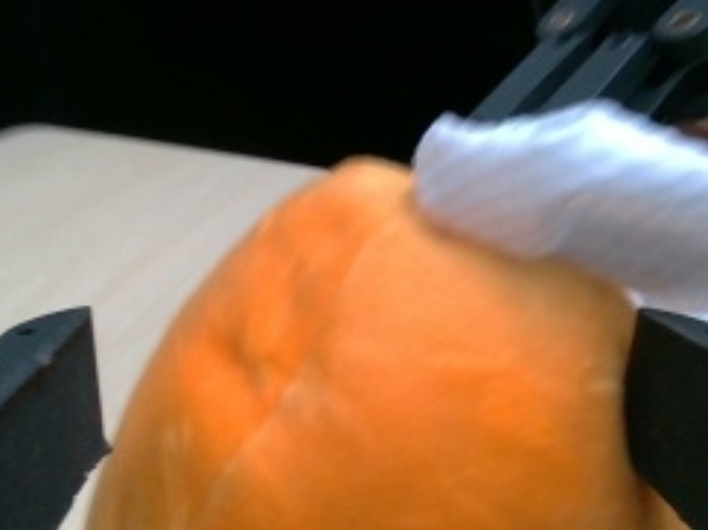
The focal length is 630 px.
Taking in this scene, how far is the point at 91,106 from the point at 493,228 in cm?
150.3

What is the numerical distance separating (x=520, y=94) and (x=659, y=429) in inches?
2.71

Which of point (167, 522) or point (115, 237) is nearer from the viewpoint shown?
point (167, 522)

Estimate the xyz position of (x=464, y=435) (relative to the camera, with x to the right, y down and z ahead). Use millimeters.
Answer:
(14, 21, 79)

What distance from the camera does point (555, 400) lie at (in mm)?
84

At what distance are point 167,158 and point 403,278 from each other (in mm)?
452

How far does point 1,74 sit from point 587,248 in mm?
1571

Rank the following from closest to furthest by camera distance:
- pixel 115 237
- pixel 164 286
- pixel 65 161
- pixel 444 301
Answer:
pixel 444 301 < pixel 164 286 < pixel 115 237 < pixel 65 161

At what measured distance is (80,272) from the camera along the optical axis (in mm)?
344

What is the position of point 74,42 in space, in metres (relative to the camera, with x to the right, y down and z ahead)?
(-0.618, -0.492, 1.372)

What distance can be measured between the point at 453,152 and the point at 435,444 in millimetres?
48

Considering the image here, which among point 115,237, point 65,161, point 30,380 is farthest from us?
point 65,161

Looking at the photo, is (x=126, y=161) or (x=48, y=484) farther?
(x=126, y=161)

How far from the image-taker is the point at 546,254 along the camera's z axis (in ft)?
0.34

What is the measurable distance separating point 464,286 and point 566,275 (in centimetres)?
1.6

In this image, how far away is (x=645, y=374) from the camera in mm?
88

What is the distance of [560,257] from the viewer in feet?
0.34

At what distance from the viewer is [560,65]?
0.424ft

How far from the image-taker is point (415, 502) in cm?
7.6

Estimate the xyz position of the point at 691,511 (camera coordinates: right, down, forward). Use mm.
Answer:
(42, 31, 81)

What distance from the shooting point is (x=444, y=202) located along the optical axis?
0.11m

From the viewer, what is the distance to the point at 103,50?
4.427 ft
